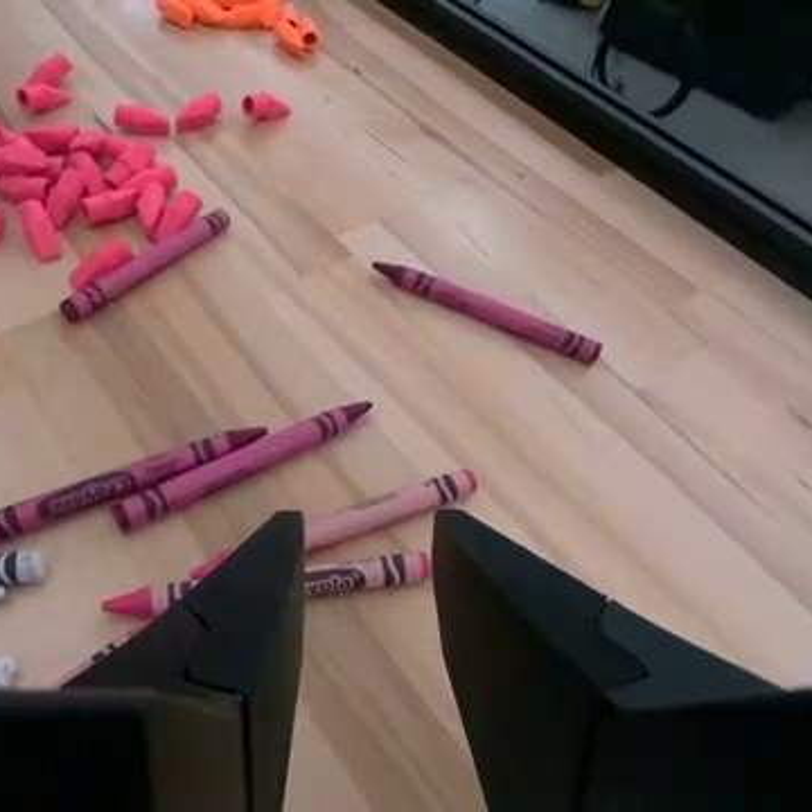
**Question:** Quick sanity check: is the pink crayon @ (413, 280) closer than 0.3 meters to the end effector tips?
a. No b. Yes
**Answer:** b.

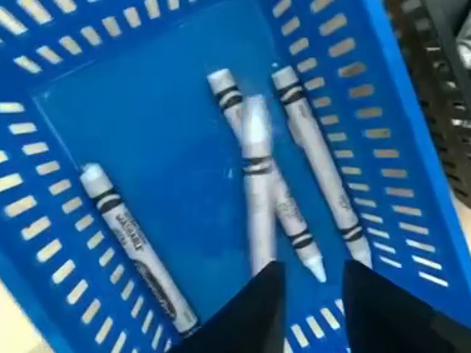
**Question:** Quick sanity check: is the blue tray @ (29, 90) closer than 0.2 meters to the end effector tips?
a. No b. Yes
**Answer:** b.

